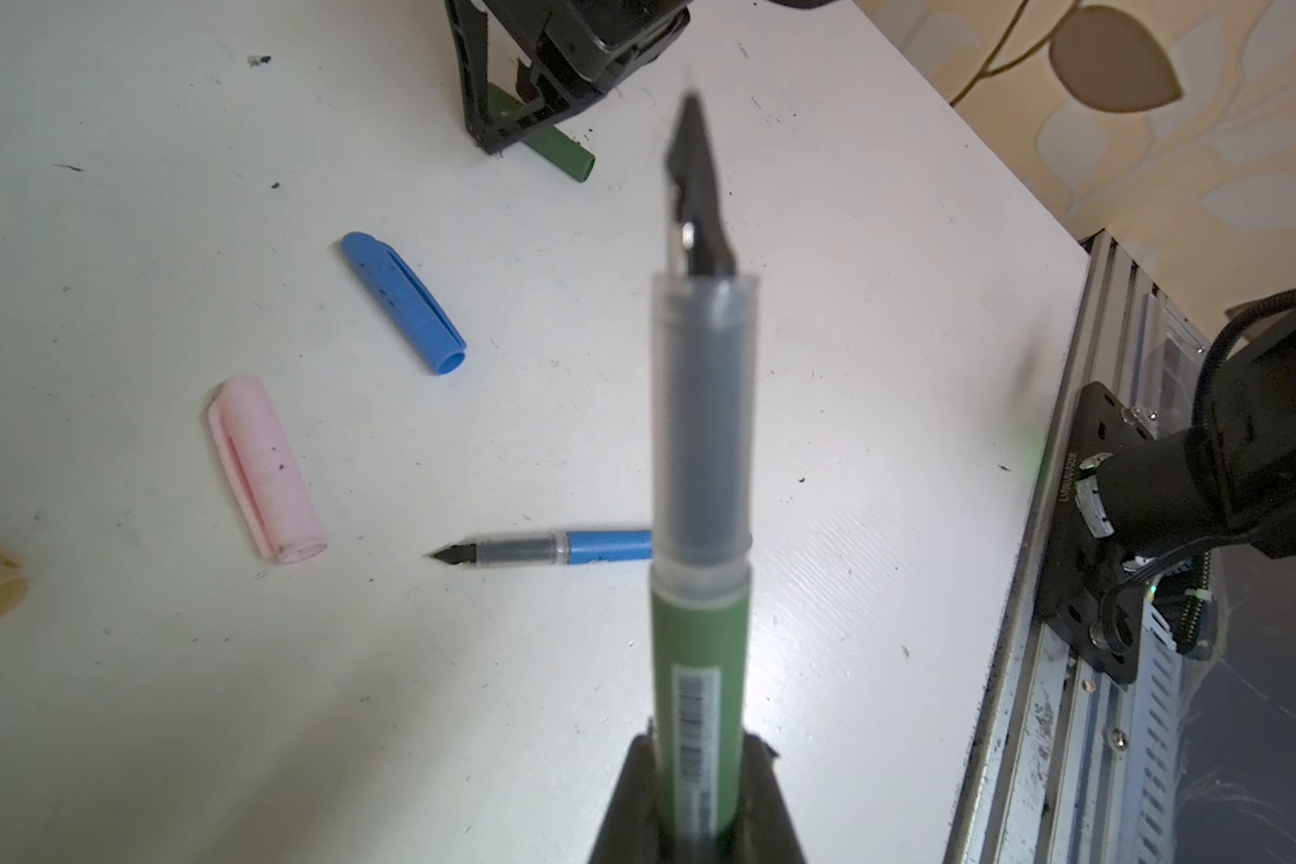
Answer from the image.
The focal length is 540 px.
When handing tools across in bottom-to-top image order, which of the pink cap seen at <271, 494> or the blue cap seen at <377, 261> passes over last? Answer: the blue cap
Zoomed in at the top of this image and scrolling down, which of the pink cap seen at <271, 494> or the blue cap seen at <377, 261> comes into view first? Answer: the blue cap
For someone looking through this camera's viewfinder, is the blue cap seen at <377, 261> on their left or right? Answer: left
